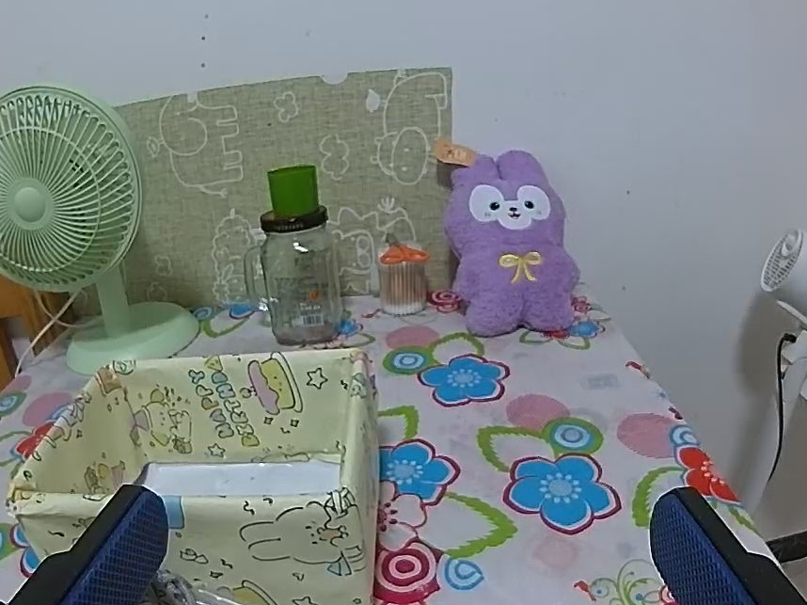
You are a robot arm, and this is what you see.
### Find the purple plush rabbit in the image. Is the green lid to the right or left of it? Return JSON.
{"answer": "left"}

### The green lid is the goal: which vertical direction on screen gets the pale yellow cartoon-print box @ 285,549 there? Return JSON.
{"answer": "up"}

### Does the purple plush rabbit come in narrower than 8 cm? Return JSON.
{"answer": false}

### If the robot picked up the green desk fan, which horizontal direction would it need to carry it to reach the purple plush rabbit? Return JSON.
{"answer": "right"}

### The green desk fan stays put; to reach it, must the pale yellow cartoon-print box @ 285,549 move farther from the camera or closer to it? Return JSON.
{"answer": "farther"}

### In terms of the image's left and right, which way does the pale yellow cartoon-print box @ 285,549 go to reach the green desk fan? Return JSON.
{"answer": "left"}

